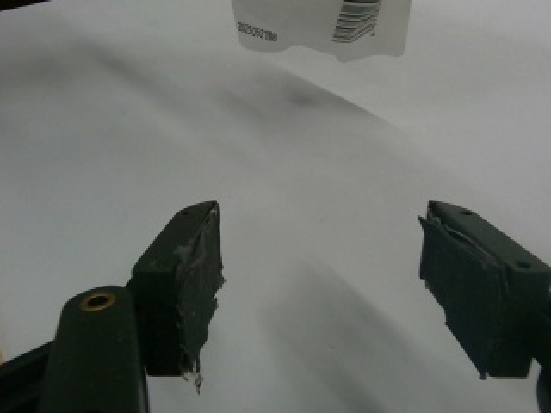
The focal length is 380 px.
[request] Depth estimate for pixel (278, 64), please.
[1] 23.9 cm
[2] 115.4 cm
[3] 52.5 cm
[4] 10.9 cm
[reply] [1] 23.9 cm
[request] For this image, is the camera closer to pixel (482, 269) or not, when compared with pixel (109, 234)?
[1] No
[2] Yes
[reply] [2] Yes
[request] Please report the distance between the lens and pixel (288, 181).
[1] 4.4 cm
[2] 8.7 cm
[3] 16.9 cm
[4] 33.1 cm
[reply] [3] 16.9 cm
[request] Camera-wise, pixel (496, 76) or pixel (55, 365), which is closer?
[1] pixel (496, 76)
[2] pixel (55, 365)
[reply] [2] pixel (55, 365)
